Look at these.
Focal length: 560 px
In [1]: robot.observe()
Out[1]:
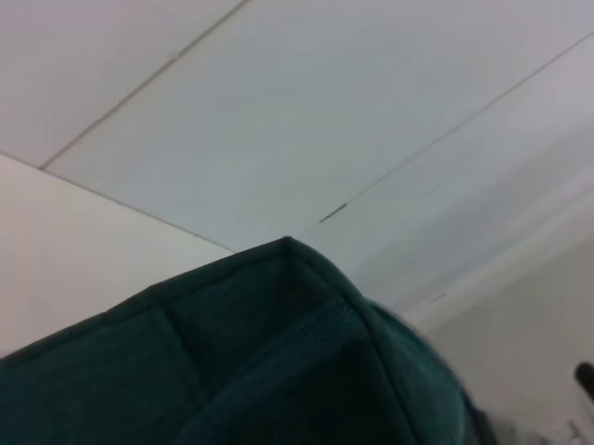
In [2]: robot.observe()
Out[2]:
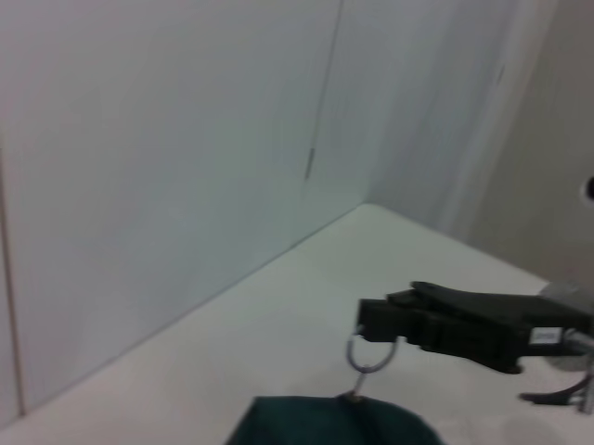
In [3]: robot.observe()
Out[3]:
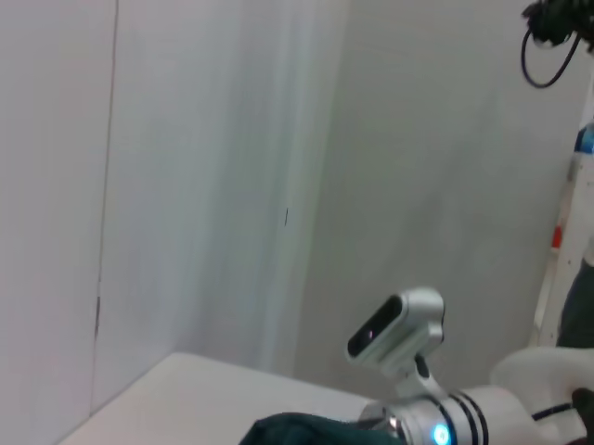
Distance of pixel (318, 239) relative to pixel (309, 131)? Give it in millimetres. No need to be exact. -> Straight line: 417 millimetres.
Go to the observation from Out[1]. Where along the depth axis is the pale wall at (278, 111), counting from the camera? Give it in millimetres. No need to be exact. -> The camera is 537 millimetres from the pale wall at (278, 111).
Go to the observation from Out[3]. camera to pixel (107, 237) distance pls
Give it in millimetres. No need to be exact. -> 639 millimetres, roughly.
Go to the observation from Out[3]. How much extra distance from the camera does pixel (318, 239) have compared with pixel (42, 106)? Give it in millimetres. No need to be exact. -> Pixel (318, 239) is farther by 1255 millimetres.
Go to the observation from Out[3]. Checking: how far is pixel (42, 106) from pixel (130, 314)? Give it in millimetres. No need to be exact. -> 319 millimetres
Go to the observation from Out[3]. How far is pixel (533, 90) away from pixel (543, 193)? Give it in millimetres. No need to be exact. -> Just about 307 millimetres.
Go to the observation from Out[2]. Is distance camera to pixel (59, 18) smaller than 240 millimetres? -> Nope.
